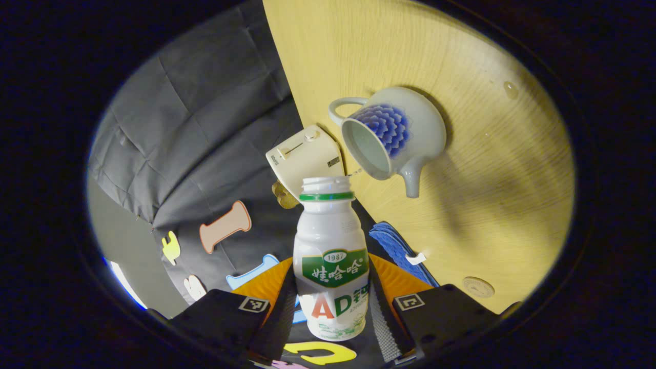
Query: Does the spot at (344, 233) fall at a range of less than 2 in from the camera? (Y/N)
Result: N
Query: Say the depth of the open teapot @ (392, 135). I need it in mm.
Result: It's about 83 mm away.
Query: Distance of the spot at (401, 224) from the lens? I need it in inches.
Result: It's 12.6 in away.
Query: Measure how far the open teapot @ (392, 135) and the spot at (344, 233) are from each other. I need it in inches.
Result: That's roughly 3.0 in.
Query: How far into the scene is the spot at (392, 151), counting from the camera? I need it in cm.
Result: It's roughly 8.6 cm from the lens.
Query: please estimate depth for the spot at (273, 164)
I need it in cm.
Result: Around 34.4 cm.
